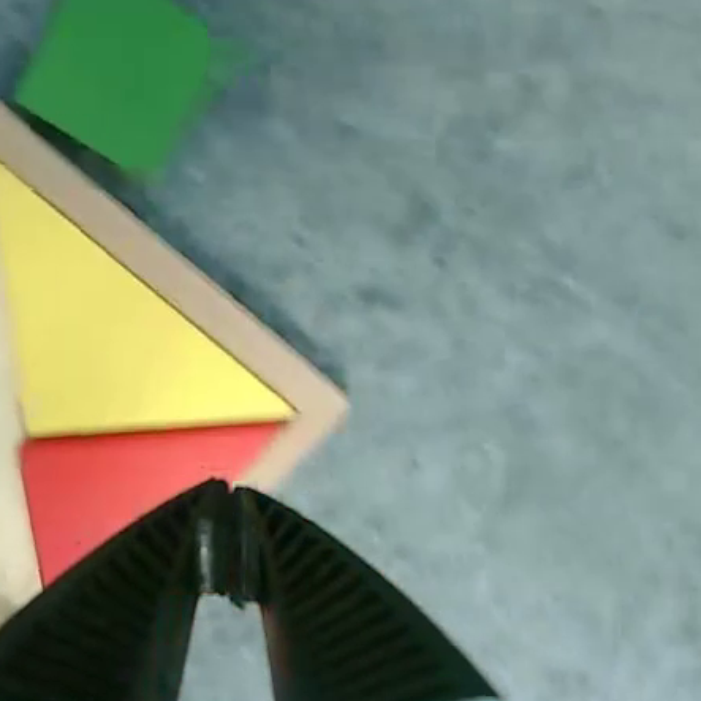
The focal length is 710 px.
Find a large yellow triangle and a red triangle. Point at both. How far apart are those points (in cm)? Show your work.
Large yellow triangle: at (111, 359), depth ≈ 17.6 cm
Red triangle: at (90, 485), depth ≈ 18.4 cm
Difference across the image ≈ 3.3 cm
Depth difference = 18.4 - 17.6 = 0.8 cm
Total distance = sqrt(difference across the image^2 + depth difference^2) = sqrt(3.3^2 + 0.8^2) = 3.4 cm
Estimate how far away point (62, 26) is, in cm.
15.5
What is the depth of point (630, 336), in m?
0.19
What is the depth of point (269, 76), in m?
0.17
